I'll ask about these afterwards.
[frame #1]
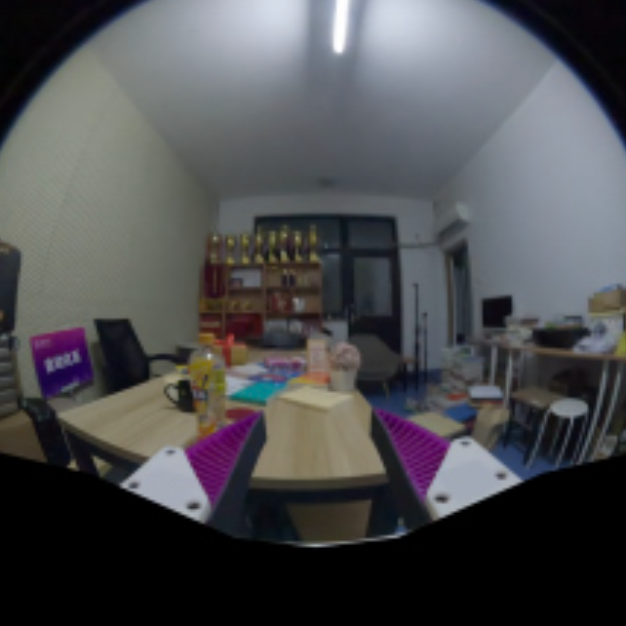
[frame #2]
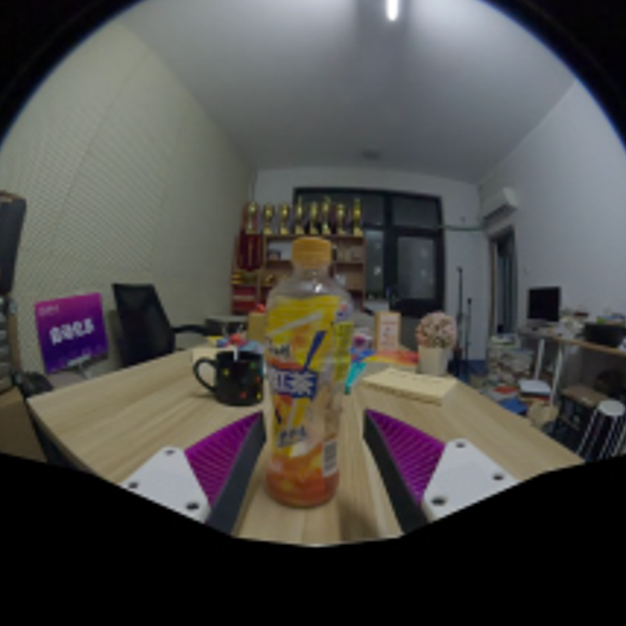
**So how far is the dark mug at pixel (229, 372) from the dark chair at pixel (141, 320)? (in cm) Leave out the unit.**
138

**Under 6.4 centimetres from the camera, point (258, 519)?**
no

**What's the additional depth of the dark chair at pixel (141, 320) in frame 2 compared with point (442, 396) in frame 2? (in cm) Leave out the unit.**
96

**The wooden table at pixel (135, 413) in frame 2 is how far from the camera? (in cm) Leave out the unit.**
29

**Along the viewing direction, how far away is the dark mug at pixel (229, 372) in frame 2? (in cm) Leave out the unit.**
38

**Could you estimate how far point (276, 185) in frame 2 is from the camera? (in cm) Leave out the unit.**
372

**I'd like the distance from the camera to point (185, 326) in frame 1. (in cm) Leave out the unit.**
315

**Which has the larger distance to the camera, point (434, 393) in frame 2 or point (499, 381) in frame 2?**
point (499, 381) in frame 2

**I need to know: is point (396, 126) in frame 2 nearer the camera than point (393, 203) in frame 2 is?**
yes

